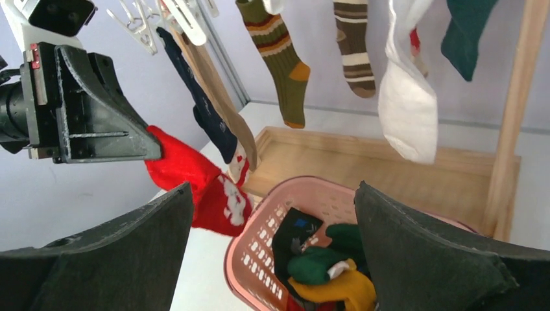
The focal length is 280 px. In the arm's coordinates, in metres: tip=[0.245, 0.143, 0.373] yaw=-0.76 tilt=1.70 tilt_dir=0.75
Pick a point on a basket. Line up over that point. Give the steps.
Basket: at (308, 194)
Going straight down, the gripper lands: below the picture
Offset right in the picture: about -0.038 m
Offset up in the picture: about 0.188 m
Picture right, in the arm's axes = (cos(yaw), sin(yaw)) = (cos(-0.76), sin(-0.76)) = (0.725, -0.689)
Picture up, in the arm's axes = (-sin(yaw), cos(yaw)) = (0.689, 0.725)
Move = offset right * picture right + offset up * picture up = -0.038 * (0.725, -0.689) + 0.188 * (0.689, 0.725) = (0.102, 0.162) m
Target = tip + move = (0.245, 0.143) + (0.102, 0.162) = (0.347, 0.305) m
Distance to move = sqrt(0.102^2 + 0.162^2) = 0.191 m
Lined up to begin with (within 0.02 m)? 0.191 >= 0.02, so no
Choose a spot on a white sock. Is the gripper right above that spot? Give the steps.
White sock: at (407, 100)
Going straight down, the gripper lands: below the picture
Offset right in the picture: about 0.114 m
Offset up in the picture: about 0.156 m
Picture right, in the arm's axes = (cos(yaw), sin(yaw)) = (cos(-0.76), sin(-0.76)) = (0.725, -0.689)
Picture up, in the arm's axes = (-sin(yaw), cos(yaw)) = (0.689, 0.725)
Move = offset right * picture right + offset up * picture up = 0.114 * (0.725, -0.689) + 0.156 * (0.689, 0.725) = (0.190, 0.035) m
Target = tip + move = (0.245, 0.143) + (0.190, 0.035) = (0.435, 0.178) m
Distance to move = sqrt(0.190^2 + 0.035^2) = 0.193 m
Lined up (within 0.02 m)? 0.193 >= 0.02, so no
